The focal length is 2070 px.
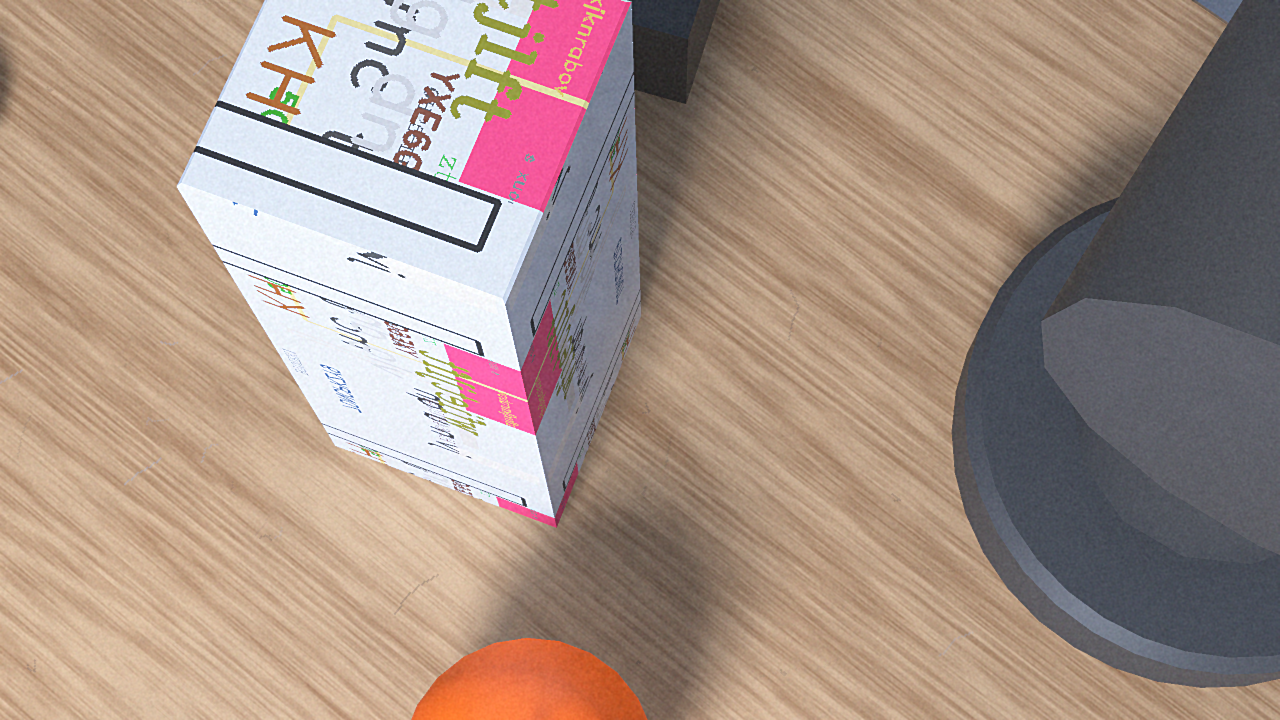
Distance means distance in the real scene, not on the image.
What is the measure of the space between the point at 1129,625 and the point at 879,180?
15.9cm

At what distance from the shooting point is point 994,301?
1.936 feet

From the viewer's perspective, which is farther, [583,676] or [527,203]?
[583,676]

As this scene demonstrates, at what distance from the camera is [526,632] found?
596 mm

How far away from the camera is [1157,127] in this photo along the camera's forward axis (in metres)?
0.639

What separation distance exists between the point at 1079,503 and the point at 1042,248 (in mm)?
75

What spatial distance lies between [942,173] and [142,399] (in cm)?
25.2

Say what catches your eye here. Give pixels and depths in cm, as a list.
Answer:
- box (437, 226): 40.7 cm

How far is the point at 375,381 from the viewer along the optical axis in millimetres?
510

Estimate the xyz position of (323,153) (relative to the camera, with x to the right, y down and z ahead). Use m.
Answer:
(-0.063, -0.041, 0.412)

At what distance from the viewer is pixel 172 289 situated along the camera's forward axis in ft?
2.057

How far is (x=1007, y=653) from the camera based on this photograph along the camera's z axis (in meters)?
0.593

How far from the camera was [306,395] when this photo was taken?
0.558m

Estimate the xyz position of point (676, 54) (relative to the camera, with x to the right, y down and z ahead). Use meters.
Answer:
(0.011, -0.090, 0.609)

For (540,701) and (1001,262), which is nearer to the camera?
(540,701)

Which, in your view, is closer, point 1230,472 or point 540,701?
point 1230,472

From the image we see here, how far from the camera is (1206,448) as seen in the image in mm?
436

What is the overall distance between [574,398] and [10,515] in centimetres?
18.2
